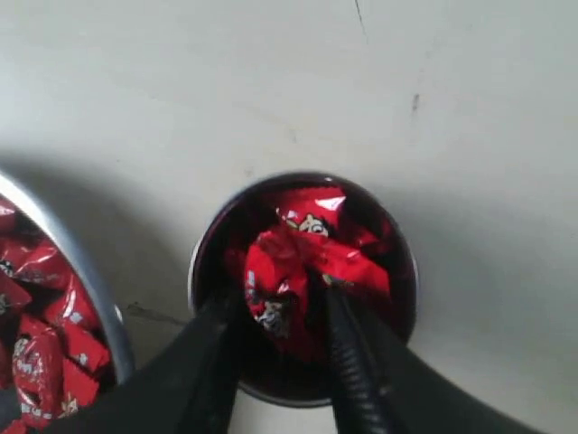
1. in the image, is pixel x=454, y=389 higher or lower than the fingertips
lower
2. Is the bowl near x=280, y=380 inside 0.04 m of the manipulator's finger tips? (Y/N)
Y
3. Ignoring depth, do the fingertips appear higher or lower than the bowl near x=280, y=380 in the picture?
higher
